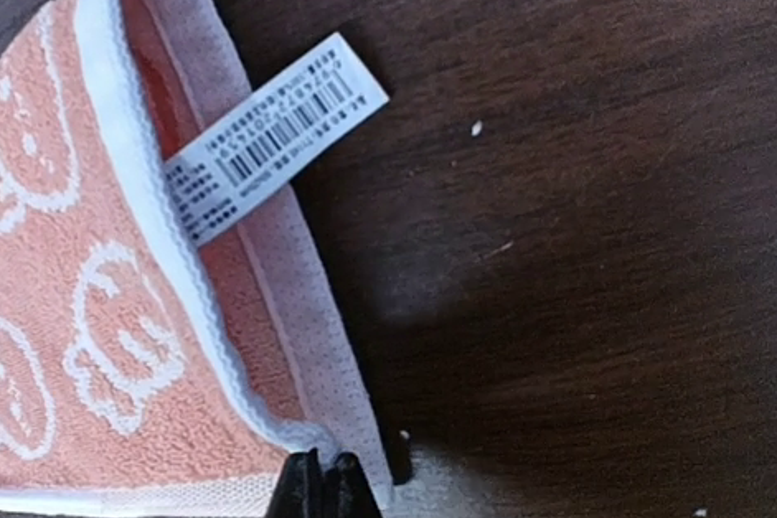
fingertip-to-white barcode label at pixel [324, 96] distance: 68 mm.
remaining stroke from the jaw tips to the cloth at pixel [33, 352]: 40 mm.
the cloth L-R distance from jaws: 78 mm left.
